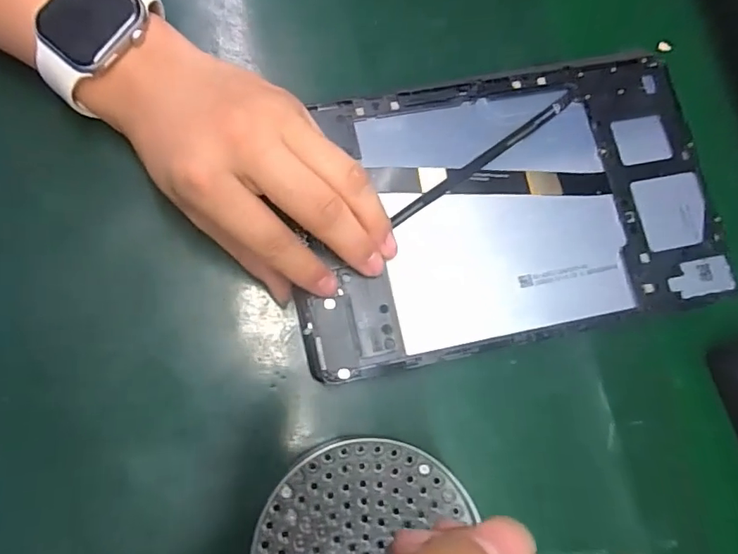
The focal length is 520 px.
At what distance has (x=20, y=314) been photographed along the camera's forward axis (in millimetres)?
261

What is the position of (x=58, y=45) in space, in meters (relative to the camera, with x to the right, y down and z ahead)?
(-0.146, -0.108, 0.231)

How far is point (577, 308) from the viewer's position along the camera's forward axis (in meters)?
0.290

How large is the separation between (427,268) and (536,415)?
0.108 meters

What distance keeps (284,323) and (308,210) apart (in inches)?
3.23

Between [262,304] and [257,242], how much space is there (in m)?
0.058

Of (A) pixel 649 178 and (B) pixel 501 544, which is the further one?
(A) pixel 649 178

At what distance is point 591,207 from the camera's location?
304mm

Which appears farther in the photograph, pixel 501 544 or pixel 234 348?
pixel 234 348

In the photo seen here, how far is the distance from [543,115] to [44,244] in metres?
0.289

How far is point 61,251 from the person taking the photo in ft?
0.887

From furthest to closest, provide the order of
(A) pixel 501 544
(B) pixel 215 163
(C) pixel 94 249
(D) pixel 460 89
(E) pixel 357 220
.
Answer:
1. (D) pixel 460 89
2. (C) pixel 94 249
3. (E) pixel 357 220
4. (B) pixel 215 163
5. (A) pixel 501 544

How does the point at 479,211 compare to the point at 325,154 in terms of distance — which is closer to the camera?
the point at 325,154

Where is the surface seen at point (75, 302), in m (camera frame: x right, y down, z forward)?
(-0.157, 0.013, 0.265)

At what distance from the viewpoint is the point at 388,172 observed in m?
0.288

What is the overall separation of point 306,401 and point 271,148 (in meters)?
0.139

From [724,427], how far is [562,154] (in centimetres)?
18.6

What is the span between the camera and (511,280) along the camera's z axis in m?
0.288

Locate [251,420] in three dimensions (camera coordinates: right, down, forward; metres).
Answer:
(-0.064, 0.078, 0.276)

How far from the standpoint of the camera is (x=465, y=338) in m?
0.277

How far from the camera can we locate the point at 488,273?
28.7 cm

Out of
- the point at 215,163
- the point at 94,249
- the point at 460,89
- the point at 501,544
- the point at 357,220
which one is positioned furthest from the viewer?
the point at 460,89

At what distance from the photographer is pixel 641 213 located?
308mm
